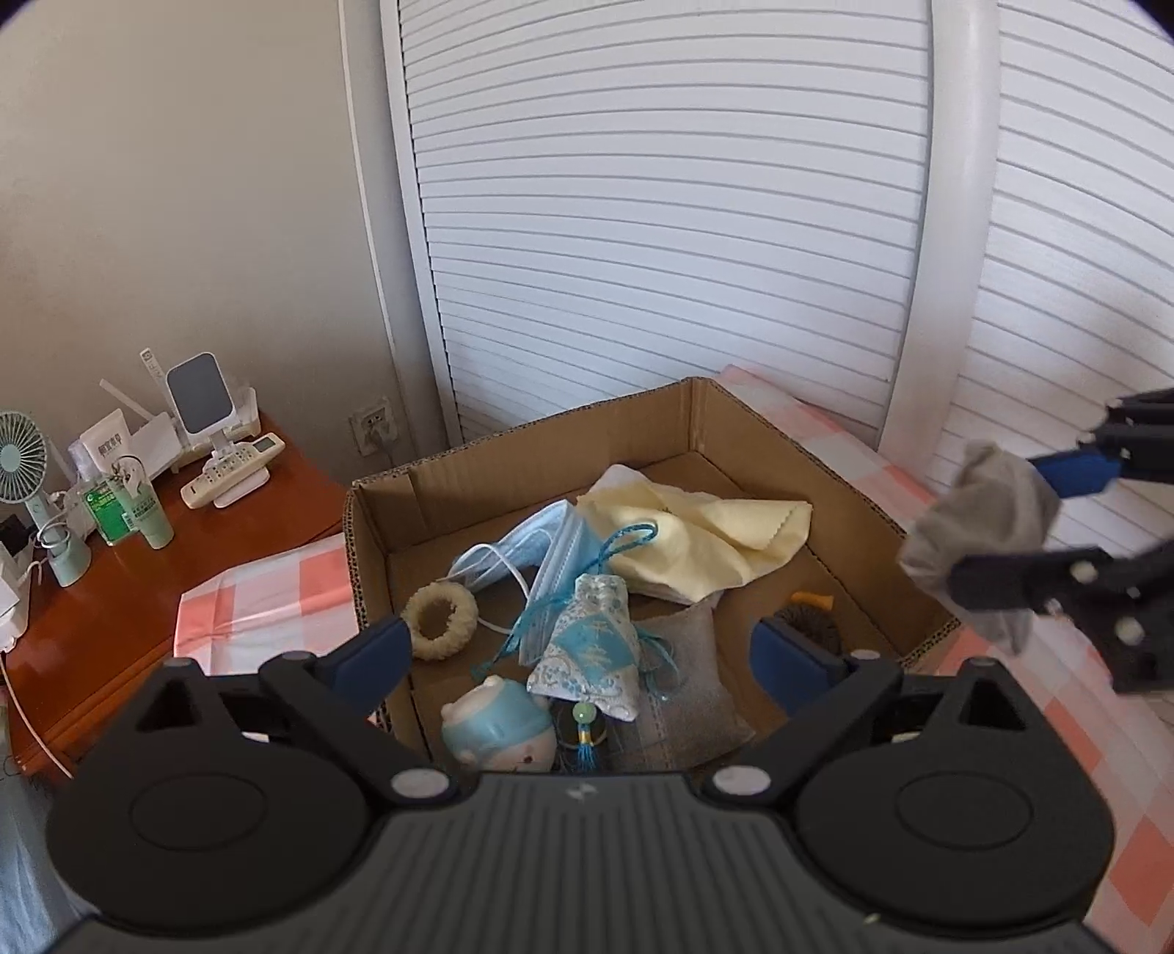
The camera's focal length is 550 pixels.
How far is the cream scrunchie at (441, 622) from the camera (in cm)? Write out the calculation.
Physical size ≈ 4.0 cm
Edges: (430, 583), (452, 656)
Size in the image = √((452 - 430)² + (656 - 583)²) = 76 px
Distance = focal length · physical size / size in the image = 550 · 4.0 / 76 = 28.9 cm
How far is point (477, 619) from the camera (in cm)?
27.6
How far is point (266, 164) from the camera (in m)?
0.591
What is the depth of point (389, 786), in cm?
5.8
